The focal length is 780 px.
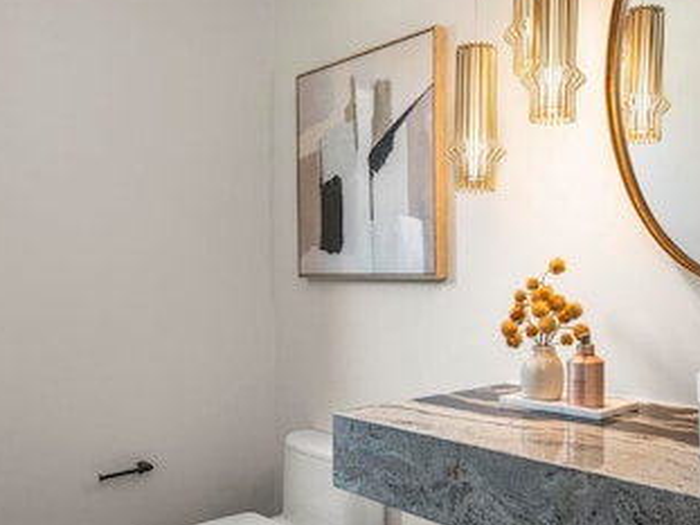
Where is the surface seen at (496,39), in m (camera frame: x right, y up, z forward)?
(0.37, 0.56, 1.96)

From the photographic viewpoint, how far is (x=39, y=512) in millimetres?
2343

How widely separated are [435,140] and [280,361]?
1.06m

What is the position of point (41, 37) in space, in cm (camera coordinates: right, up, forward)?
(-88, 65, 238)

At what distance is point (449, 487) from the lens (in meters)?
1.31

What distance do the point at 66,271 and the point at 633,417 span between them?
1699 millimetres

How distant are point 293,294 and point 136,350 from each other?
0.53 m

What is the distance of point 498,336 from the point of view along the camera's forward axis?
193cm

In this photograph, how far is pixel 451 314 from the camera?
2075mm

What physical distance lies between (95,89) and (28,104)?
0.66 feet

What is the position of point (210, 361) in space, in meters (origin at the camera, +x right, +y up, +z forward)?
(-0.46, -0.33, 2.67)

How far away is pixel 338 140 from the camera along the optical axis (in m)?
2.45

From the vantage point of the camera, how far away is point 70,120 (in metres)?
2.42

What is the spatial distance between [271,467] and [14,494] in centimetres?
82

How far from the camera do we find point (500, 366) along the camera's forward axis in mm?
1914

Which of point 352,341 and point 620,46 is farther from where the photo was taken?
point 352,341

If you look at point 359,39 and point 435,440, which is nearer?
point 435,440

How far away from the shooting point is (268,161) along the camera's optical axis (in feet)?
9.21

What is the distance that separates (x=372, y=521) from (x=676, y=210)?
125cm

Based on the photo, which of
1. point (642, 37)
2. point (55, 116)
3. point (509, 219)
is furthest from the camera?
point (55, 116)

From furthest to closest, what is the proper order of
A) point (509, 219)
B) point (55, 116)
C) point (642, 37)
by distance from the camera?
point (55, 116) > point (509, 219) > point (642, 37)

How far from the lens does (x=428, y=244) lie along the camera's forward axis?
2.10m

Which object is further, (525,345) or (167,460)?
(167,460)
